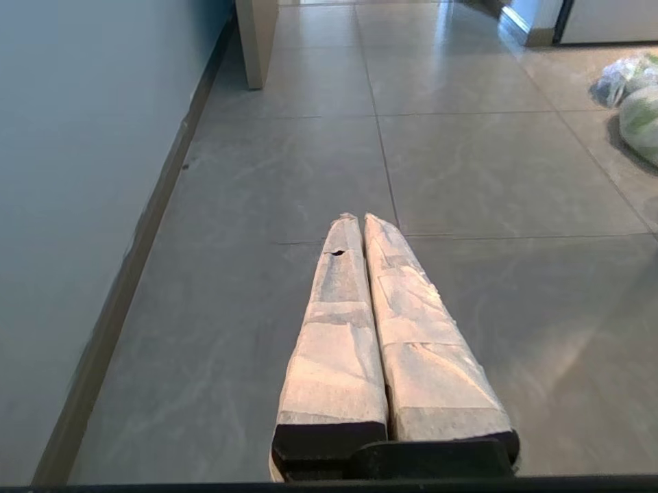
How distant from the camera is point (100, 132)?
2.835ft

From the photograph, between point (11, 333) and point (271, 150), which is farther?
point (271, 150)

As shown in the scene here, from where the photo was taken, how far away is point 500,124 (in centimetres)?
147.2

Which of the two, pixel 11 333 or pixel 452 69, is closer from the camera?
pixel 11 333

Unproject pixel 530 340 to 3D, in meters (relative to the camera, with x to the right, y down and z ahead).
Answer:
(0.393, 0.185, 0.873)

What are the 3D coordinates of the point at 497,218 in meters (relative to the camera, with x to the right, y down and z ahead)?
(0.423, -0.069, 1.134)

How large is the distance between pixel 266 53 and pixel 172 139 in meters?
0.74

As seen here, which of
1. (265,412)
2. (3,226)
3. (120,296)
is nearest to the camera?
(3,226)

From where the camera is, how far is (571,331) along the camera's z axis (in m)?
0.89

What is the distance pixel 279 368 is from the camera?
0.82 meters

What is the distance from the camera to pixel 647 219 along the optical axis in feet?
3.70

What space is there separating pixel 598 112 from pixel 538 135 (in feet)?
0.95

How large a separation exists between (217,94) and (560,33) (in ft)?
4.75

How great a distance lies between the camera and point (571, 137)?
141.0 centimetres

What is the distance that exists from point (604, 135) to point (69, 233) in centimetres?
150.2

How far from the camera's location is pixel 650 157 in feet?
4.21

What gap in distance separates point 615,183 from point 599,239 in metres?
0.26

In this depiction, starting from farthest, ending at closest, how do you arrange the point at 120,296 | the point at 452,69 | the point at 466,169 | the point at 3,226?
1. the point at 452,69
2. the point at 466,169
3. the point at 120,296
4. the point at 3,226

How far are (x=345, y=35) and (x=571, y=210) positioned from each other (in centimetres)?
138.6

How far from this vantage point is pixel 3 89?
59.9cm

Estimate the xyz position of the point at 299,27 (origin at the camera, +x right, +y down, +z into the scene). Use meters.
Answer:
(-0.147, -1.055, 2.158)

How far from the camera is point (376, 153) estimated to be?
1.35 m

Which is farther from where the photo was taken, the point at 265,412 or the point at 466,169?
the point at 466,169
